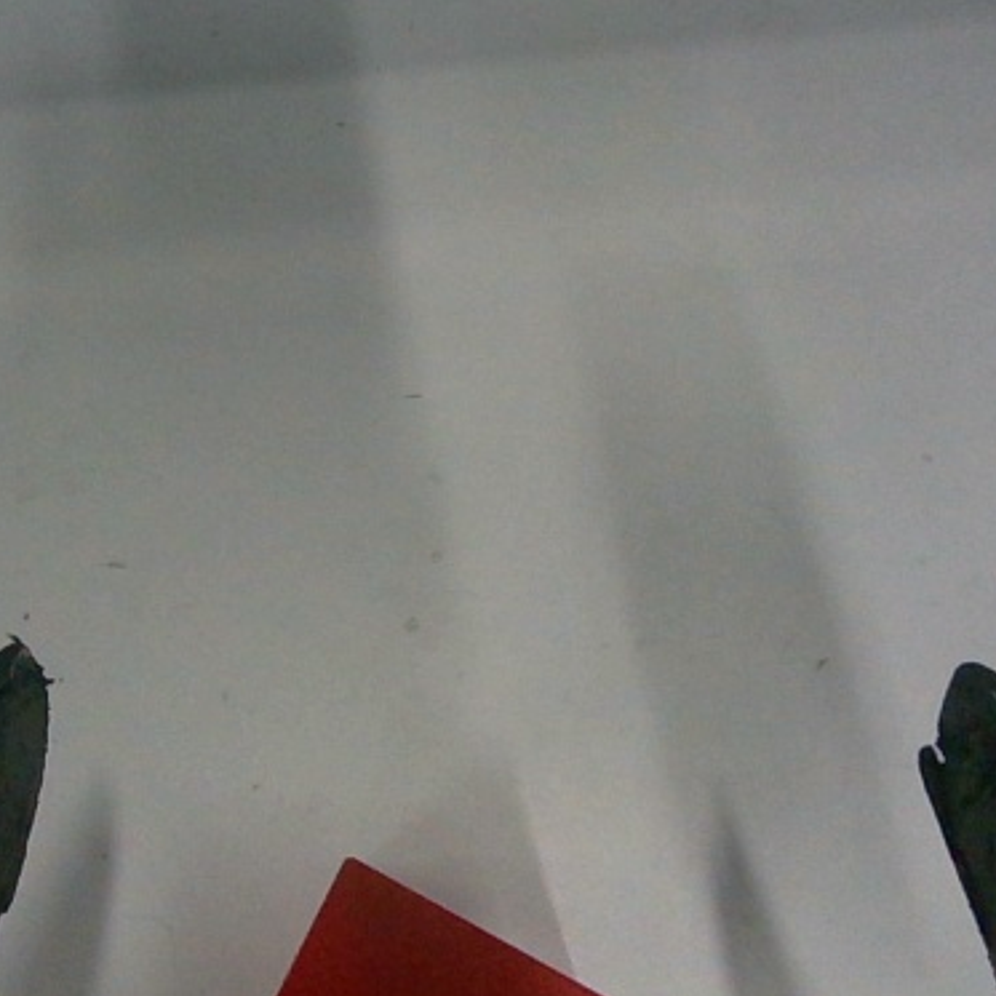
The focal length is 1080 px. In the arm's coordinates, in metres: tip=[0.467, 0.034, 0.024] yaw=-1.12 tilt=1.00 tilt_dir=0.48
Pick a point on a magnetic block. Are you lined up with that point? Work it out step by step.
Magnetic block: at (436, 991)
Going straight down, the gripper lands at: (479, 795)
Offset right in the image ≈ -0.006 m
Offset up in the image ≈ -0.026 m
Image right, in the arm's axes = (cos(yaw), sin(yaw)) = (cos(-1.12), sin(-1.12)) = (0.436, -0.900)
Image up, in the arm's axes = (-sin(yaw), cos(yaw)) = (0.900, 0.436)
Move = offset right · image right + offset up · image up = -0.006 · (0.436, -0.900) + (-0.026) · (0.900, 0.436) = (-0.026, -0.006) m
Target = tip + move = (0.467, 0.034) + (-0.026, -0.006) = (0.441, 0.028) m
Length of the move = √((-0.026)² + (-0.006)²) = 0.027 m
Lined up (within 0.02 m)? 0.027 ≥ 0.02, so no
